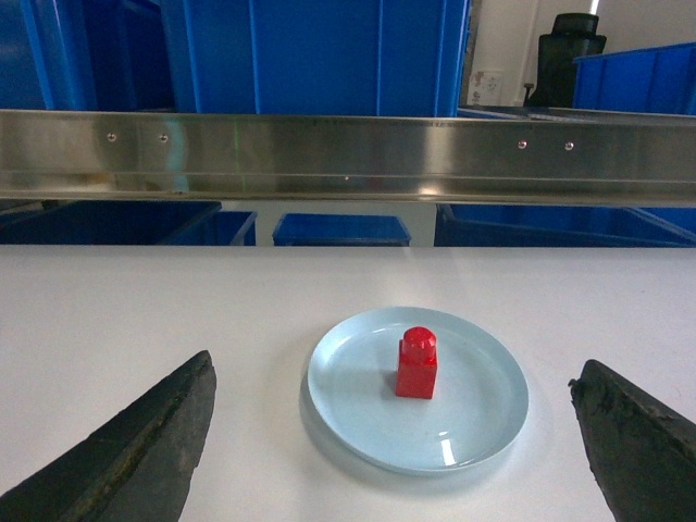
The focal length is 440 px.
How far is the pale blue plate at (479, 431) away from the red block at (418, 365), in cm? 6.7cm
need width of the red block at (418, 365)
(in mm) 31mm
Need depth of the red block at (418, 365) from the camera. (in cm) 34.6cm
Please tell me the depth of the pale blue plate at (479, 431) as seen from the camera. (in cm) 33.5cm
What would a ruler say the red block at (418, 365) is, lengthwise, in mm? 60mm
